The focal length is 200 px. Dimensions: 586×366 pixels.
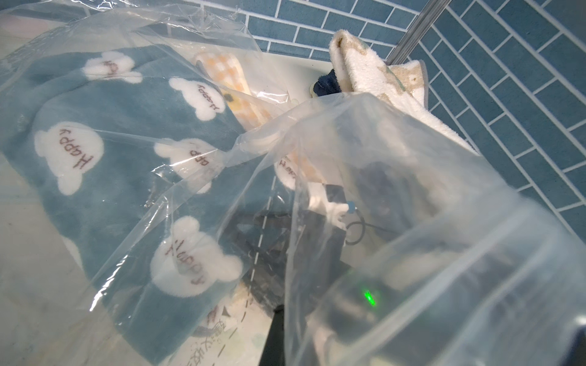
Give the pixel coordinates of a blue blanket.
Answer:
(111, 127)

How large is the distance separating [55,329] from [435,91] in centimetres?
83.5

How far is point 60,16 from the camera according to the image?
12.48 inches

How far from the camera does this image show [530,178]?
17.92 inches

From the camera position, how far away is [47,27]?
0.308m

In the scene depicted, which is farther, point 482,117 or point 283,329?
point 482,117

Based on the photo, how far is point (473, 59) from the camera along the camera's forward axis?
49.6cm

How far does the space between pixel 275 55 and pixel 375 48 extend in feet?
1.074

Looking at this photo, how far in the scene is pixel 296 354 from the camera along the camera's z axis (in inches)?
2.95

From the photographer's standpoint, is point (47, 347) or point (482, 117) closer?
point (47, 347)

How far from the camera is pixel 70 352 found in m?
0.177

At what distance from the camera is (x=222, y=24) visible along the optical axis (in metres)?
0.402

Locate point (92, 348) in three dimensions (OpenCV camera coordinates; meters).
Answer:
(-0.175, 0.132, 0.182)

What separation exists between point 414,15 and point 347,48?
416mm

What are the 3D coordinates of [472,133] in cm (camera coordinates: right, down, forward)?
(47.6, -13.5, 52.9)

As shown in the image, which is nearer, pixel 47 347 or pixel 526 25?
pixel 47 347

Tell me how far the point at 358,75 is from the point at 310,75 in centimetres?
20.6

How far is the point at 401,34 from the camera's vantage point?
0.582 meters
